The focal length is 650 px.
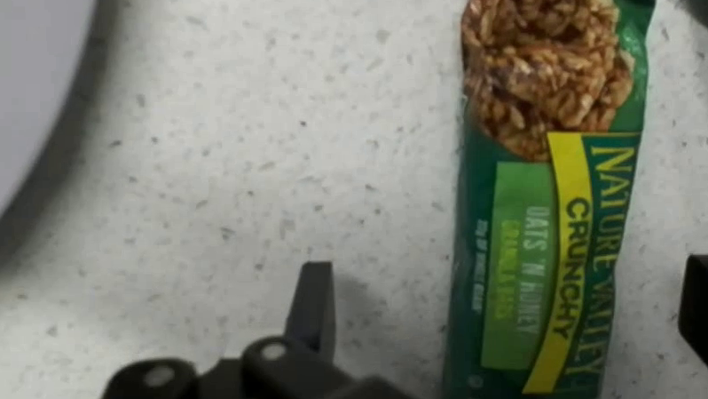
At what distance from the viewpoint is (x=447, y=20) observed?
0.16 meters

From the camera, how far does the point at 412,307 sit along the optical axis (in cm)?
17.7

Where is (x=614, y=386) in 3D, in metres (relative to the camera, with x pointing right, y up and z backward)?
(0.079, -0.056, -0.192)

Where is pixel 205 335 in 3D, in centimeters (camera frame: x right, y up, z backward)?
(-3.9, -3.6, -17.4)

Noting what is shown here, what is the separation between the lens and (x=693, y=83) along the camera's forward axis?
167mm

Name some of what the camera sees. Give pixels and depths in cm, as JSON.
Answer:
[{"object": "green granola bar", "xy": [548, 193], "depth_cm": 14.5}]

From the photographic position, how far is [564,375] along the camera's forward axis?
0.16m

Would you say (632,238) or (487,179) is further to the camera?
(632,238)

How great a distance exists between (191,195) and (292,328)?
5.4cm

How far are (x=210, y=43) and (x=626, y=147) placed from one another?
0.10m

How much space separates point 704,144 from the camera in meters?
0.17

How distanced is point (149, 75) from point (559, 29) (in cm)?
9.4

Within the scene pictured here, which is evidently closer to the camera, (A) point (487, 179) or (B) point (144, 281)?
(A) point (487, 179)

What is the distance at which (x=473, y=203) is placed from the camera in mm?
150

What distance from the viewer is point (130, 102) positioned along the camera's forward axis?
0.16 meters

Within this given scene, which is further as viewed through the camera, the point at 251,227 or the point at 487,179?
the point at 251,227

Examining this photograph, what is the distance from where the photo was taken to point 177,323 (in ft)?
0.56

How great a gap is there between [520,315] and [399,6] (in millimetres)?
79
